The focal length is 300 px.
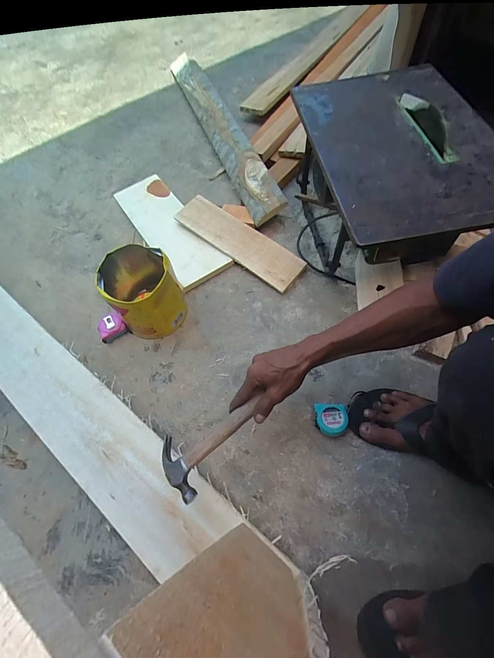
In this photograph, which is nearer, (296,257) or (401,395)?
(401,395)

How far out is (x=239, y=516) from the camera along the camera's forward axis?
1.655 feet

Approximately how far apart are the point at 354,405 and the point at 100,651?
1.794 feet

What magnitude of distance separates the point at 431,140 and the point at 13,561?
0.773 m

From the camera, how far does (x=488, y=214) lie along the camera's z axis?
47.7 centimetres

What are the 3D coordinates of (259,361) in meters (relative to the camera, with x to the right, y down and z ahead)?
(0.019, 0.050, 0.462)

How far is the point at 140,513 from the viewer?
521 millimetres

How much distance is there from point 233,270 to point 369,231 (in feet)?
1.213

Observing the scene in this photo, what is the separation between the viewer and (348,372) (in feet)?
2.071

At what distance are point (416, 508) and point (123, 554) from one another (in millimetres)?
500

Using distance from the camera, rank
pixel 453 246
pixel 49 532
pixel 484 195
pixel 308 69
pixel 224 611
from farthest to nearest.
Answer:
pixel 308 69
pixel 453 246
pixel 49 532
pixel 484 195
pixel 224 611

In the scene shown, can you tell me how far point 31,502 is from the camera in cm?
56.3

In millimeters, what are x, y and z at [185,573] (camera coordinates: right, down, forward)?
(-38, 151, 187)

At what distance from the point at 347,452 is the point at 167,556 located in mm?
347

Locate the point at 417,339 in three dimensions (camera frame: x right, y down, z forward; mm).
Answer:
(236, 14, 421)

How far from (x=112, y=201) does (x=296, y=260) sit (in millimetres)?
583

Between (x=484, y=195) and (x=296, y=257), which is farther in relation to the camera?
(x=296, y=257)

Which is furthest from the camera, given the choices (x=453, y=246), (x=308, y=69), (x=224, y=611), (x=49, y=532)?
(x=308, y=69)

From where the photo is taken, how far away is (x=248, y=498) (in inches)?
21.20

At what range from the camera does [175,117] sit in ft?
3.615

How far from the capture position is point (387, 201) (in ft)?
1.673

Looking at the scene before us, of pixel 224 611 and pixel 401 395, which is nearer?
pixel 224 611

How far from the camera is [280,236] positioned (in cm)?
81.1
